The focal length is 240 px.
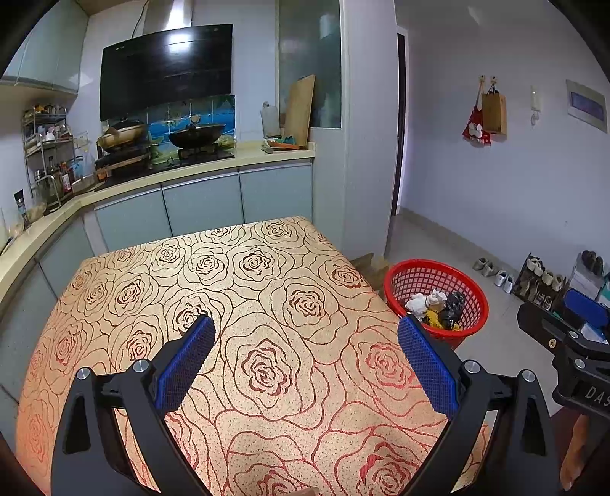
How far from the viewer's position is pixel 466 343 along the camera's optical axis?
97.2 centimetres

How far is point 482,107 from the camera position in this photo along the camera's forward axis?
1169mm

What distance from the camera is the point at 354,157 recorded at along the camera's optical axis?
92.0 centimetres

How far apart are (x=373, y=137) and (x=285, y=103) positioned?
0.72 metres

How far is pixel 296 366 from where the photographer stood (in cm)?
25.1

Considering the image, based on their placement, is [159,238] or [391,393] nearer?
[391,393]

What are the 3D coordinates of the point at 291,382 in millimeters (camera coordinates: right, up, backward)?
(-15, -141, -232)

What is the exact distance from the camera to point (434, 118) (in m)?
1.67

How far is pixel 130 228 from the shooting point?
0.86 metres

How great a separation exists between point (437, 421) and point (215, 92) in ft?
5.35

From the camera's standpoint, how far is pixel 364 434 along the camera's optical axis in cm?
17.5

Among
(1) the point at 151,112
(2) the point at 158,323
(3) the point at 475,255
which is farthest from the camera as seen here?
(3) the point at 475,255

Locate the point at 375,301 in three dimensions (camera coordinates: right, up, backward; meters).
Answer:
(0.107, -0.073, -0.343)

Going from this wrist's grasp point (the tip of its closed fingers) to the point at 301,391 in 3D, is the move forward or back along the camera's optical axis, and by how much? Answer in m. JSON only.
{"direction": "forward", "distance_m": 0.091}

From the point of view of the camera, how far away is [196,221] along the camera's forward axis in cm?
100.9

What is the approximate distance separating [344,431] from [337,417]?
1.7 cm

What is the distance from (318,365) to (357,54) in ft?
3.46

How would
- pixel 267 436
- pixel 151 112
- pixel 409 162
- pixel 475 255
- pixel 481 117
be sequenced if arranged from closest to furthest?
pixel 267 436 < pixel 151 112 < pixel 481 117 < pixel 475 255 < pixel 409 162

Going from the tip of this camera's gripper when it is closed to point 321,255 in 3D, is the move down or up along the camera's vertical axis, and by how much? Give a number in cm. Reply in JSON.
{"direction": "up", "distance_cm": 3.2}

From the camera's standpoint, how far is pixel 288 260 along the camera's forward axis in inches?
17.42

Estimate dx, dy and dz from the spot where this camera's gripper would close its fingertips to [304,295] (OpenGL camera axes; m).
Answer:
(0.000, -0.029, -0.229)

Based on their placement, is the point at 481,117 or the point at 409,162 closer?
the point at 481,117

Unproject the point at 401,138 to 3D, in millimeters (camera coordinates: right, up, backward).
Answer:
(968, 1160, -2020)

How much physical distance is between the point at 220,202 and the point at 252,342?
2.890ft

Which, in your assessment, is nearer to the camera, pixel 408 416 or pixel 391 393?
pixel 408 416

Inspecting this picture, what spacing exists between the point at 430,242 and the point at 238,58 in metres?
2.11

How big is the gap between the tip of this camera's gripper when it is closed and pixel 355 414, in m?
0.15
